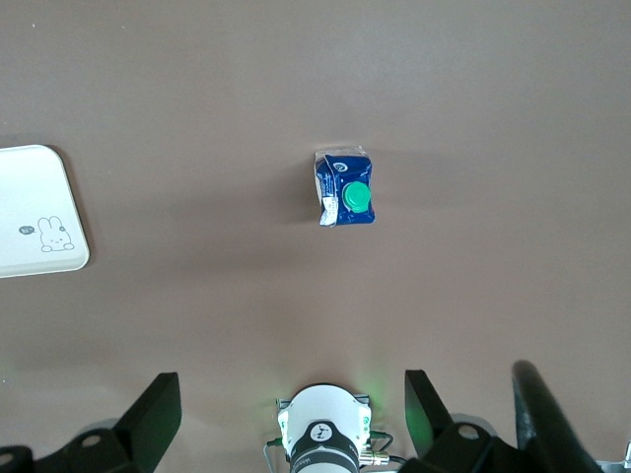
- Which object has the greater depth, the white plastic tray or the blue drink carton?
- the white plastic tray
